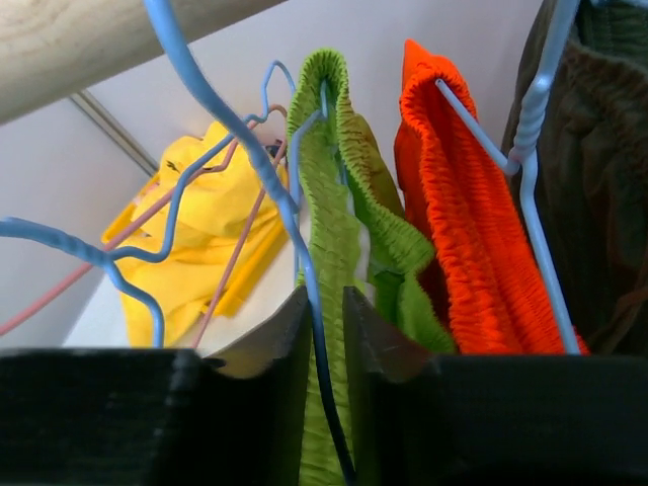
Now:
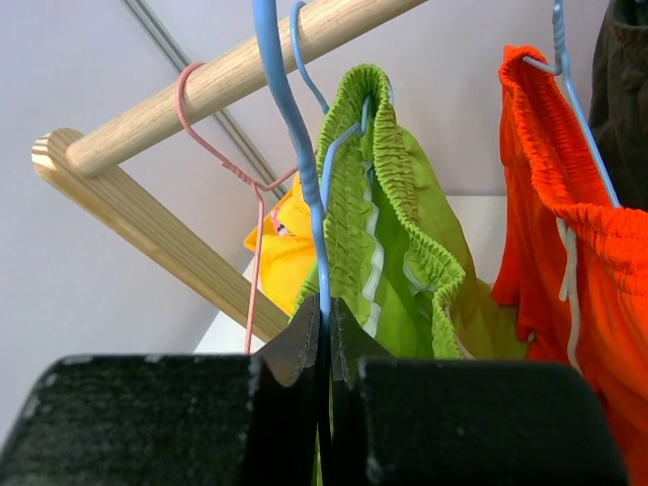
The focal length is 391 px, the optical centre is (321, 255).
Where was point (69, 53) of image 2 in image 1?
out of view
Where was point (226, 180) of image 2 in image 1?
[71, 158]
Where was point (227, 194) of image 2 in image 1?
[75, 176]
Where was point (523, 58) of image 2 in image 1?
[436, 81]
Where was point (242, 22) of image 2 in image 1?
out of view
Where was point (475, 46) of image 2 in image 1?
[375, 15]
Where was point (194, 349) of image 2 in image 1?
hidden
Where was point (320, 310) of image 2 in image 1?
on the gripper
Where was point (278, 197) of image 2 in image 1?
[150, 175]
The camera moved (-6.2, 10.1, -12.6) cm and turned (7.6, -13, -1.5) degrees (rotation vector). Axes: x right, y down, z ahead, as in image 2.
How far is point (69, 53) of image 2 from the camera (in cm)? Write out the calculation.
In image 1: out of view, so can't triangulate
Depth by eye ≈ 72.7 cm
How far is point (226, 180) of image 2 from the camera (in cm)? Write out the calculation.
In image 1: (71, 158)
Lens distortion: small
Without the rotation = (71, 158) rotated by (-7.6, 13, 1.5) degrees = (187, 214)
Disparity in x = 187 - 226 = -39 px
Pixels from centre = 187 - 321 = -134 px
Depth = (focal length · move right - pixels from centre · move ahead) / disparity = (391 · (-6.2) - (-134) · (-12.6)) / (-39) = (-2424.2 - 1688.4) / (-39) = -4112.6 / (-39) = 105.5 cm
